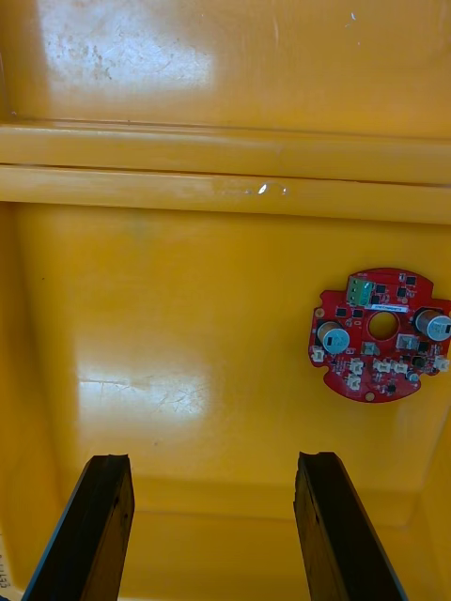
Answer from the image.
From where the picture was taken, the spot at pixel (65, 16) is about 18.9 cm away.
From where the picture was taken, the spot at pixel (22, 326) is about 24.8 cm away.
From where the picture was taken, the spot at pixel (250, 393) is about 26.8 cm away.
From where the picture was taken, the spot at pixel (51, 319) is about 25.4 cm away.
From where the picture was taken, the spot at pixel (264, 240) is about 22.6 cm away.
